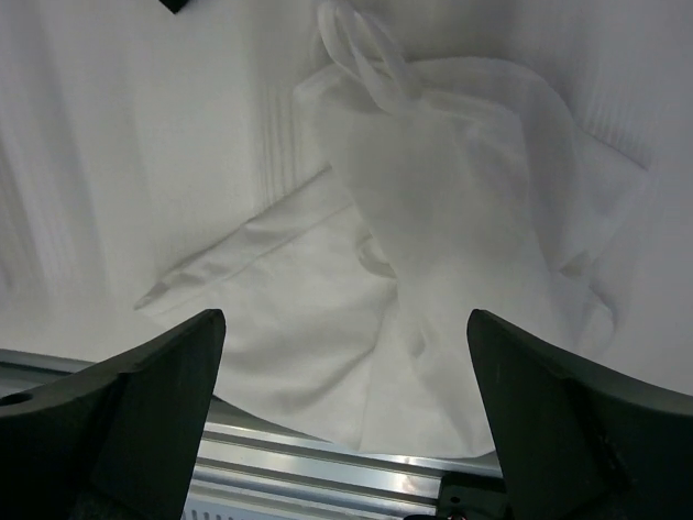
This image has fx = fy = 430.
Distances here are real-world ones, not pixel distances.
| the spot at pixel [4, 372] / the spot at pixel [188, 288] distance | 8 inches |
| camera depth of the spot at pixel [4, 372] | 13 inches |
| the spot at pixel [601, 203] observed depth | 8 inches |
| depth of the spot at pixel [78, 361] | 12 inches |
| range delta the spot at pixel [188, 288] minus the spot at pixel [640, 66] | 3 inches |
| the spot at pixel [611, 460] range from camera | 3 inches |
